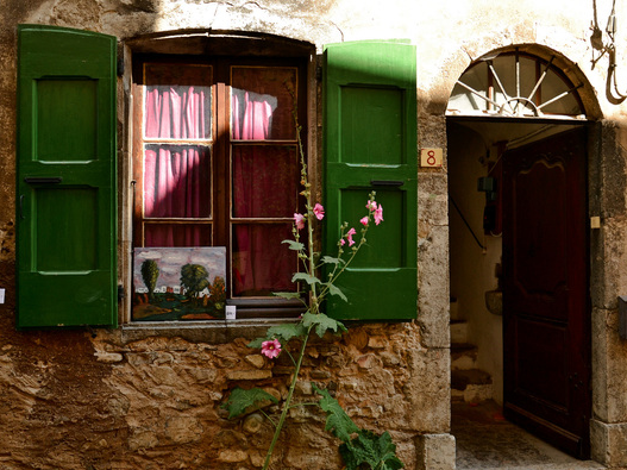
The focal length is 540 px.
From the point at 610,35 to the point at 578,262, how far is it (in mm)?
1505

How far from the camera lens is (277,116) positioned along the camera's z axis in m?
3.49

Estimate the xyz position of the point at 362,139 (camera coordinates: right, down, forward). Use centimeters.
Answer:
(30, -58, 329)

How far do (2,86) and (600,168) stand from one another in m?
3.76

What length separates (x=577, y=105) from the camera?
3673 millimetres

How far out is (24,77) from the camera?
3.06 m

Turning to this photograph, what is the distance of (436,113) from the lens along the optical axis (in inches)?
134

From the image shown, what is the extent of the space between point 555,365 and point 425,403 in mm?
1244

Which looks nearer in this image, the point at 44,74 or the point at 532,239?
the point at 44,74

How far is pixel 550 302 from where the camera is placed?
13.2 feet

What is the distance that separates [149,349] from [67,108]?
1477 millimetres

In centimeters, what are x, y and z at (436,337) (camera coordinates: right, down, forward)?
(76, 63, 336)

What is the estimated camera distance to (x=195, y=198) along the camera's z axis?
11.2ft

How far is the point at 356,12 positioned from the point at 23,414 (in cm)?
311

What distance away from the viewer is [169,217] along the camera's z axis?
338 centimetres

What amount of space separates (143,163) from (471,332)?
3.68 metres

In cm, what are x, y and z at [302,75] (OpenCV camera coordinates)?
(-7, -104, 351)

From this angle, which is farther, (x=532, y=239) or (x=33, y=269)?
(x=532, y=239)

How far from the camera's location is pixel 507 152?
15.2 ft

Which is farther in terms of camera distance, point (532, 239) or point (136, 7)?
point (532, 239)

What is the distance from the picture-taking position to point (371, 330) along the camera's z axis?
332 cm
